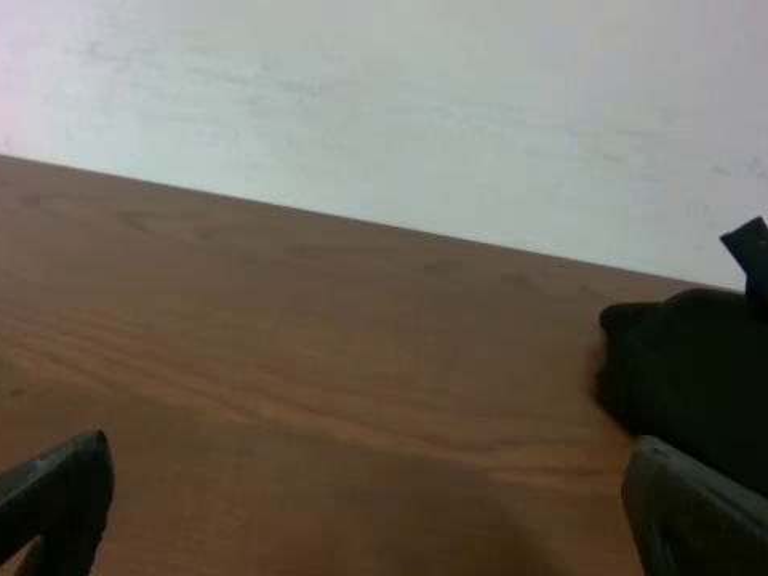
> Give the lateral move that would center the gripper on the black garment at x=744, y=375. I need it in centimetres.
21.0 to the right
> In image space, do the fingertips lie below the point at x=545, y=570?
no
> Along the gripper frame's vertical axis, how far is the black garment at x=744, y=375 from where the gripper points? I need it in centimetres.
9.4 down
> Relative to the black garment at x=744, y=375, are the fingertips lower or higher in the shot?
lower
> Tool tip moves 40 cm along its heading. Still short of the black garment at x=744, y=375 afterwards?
no
